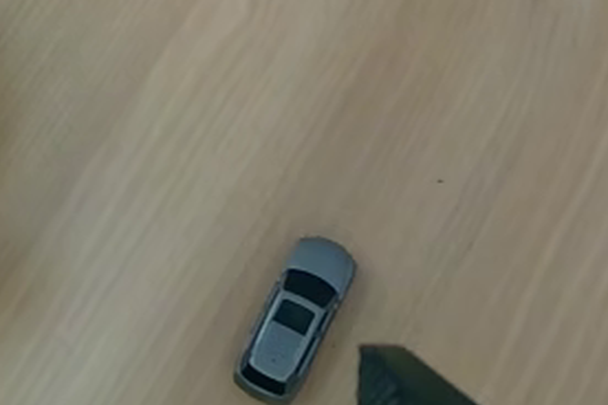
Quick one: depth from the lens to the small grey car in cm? About 33.1 cm
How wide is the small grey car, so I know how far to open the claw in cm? About 2.5 cm
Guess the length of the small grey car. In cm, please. About 6.6 cm
